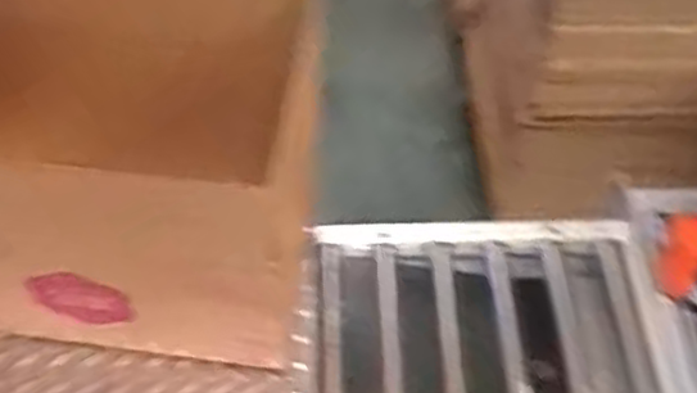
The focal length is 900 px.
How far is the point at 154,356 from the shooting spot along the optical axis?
1.080 meters

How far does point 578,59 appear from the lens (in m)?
1.389

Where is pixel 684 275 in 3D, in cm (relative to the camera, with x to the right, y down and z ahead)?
(39.6, 9.6, 111.2)

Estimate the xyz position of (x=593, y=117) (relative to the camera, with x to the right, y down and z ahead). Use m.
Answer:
(0.381, -0.121, 1.484)

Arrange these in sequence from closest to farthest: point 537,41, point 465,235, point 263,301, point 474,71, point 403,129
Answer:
1. point 263,301
2. point 465,235
3. point 537,41
4. point 474,71
5. point 403,129

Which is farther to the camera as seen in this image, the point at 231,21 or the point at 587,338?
the point at 587,338

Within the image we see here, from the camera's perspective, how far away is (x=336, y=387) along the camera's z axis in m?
1.082

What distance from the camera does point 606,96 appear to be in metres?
1.448

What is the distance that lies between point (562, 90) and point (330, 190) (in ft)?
2.596

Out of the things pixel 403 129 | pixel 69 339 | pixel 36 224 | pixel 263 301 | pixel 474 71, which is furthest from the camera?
pixel 403 129

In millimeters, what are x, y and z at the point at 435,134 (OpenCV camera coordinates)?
(177, -126, 1924)

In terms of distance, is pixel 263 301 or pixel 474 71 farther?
pixel 474 71

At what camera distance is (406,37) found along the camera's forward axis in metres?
1.972

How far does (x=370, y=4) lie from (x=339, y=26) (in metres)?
0.098

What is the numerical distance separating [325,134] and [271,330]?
3.759 feet

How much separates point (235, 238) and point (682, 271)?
0.591 metres

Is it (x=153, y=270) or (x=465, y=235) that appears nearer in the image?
(x=153, y=270)

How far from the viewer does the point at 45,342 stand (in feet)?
3.601

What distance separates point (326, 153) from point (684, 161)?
84.9 cm

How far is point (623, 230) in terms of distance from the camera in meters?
1.227

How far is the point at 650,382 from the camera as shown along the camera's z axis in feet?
3.730

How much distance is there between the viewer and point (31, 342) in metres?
1.095

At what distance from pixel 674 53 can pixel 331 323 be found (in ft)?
2.127
